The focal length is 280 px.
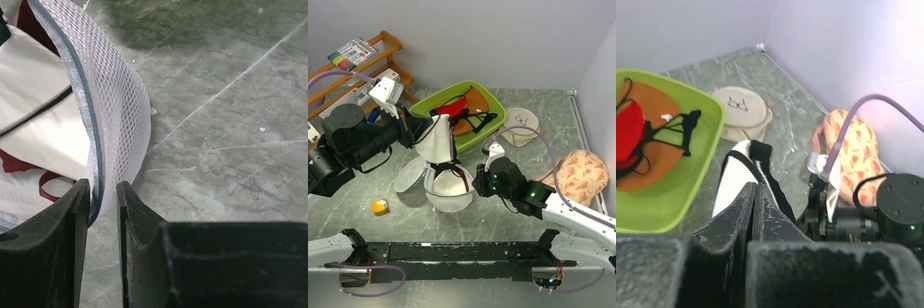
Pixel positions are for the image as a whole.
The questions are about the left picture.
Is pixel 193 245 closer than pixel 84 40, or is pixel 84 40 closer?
pixel 193 245

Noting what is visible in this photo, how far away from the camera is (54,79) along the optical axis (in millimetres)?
199

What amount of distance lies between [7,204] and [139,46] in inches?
7.51

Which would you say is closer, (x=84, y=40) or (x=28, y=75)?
(x=84, y=40)

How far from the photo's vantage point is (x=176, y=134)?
267 millimetres

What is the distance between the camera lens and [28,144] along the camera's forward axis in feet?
0.683

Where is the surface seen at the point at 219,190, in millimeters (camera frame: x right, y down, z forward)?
(57, 32, 260)

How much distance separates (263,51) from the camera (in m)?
0.263

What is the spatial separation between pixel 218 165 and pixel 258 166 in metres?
0.033

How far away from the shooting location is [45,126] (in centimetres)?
20.7

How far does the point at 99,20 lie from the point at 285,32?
0.175m

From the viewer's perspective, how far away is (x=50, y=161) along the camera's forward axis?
0.214m

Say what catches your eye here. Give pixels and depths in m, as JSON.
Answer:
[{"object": "laundry bag", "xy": [119, 109], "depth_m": 0.166}]

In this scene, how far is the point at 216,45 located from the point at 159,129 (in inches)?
3.68

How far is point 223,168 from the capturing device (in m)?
0.261

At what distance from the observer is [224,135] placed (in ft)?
0.860

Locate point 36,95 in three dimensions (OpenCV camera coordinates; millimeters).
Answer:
(-89, -44, 201)
